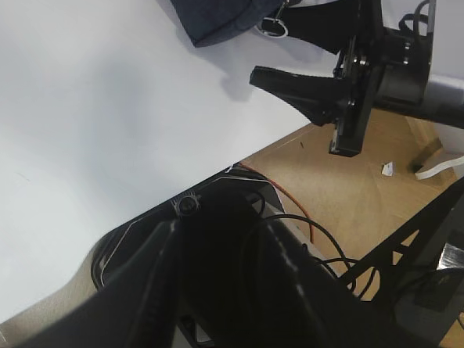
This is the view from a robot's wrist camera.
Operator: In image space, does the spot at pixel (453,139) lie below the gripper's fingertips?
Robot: No
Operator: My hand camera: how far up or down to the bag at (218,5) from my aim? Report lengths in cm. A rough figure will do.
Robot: Up by 7 cm
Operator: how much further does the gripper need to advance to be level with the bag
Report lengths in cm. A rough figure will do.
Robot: 24 cm
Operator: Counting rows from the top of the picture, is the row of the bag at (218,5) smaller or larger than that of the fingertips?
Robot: Smaller
